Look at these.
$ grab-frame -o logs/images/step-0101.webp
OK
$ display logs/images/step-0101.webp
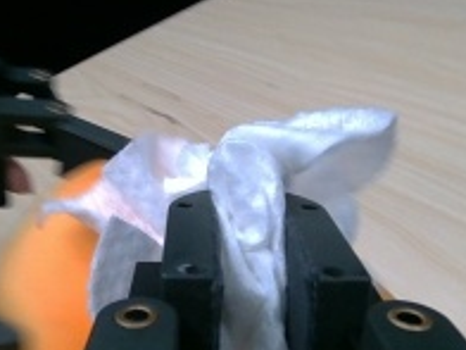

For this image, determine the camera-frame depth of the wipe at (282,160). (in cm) 10 cm.
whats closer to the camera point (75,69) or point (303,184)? Point (303,184).
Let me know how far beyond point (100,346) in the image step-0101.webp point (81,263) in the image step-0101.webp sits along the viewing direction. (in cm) 6 cm.
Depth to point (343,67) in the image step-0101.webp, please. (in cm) 43 cm.
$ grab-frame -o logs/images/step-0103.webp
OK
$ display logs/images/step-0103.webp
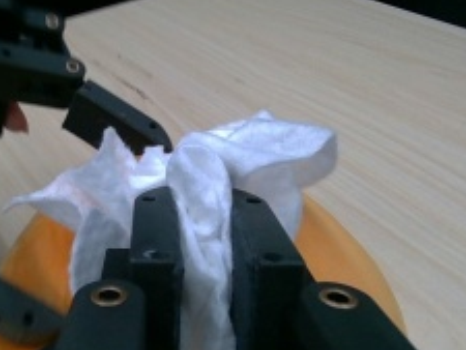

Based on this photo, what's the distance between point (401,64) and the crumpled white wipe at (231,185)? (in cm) 39 cm.
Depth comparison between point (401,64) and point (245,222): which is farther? Point (401,64).
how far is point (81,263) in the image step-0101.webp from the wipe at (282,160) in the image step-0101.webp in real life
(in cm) 6 cm.
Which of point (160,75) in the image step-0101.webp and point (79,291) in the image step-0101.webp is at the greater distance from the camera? Point (160,75) in the image step-0101.webp.
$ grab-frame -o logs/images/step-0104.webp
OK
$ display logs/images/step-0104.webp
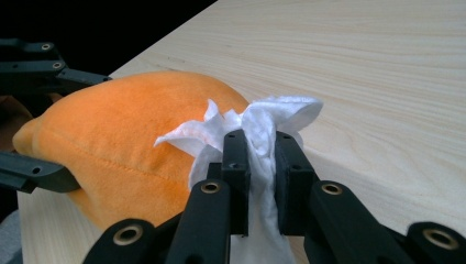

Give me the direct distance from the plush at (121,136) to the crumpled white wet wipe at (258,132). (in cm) 7 cm.
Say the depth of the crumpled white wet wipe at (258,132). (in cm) 10 cm.
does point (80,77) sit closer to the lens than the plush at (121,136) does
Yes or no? No.
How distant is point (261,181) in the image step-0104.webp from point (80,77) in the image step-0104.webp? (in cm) 13 cm.
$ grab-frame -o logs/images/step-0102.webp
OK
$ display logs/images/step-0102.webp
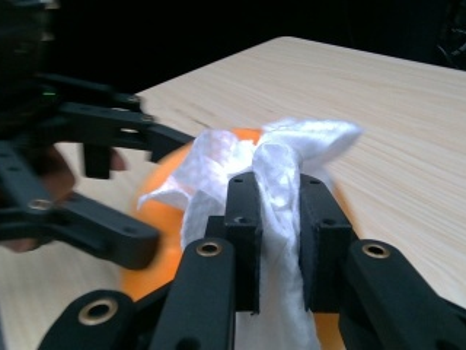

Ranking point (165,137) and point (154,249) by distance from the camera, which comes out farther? Point (165,137).
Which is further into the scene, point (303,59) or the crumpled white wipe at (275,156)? Point (303,59).
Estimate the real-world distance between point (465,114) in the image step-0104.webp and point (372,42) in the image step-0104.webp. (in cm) 13 cm.
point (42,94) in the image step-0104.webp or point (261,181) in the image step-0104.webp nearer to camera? Point (261,181) in the image step-0104.webp.
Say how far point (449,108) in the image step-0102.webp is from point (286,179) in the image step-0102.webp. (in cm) 38 cm.
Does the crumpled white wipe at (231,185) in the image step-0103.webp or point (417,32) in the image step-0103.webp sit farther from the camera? Point (417,32) in the image step-0103.webp.
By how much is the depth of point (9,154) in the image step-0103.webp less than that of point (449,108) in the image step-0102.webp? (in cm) 7 cm.
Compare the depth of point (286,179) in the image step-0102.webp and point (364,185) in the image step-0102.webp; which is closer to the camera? Point (286,179) in the image step-0102.webp.
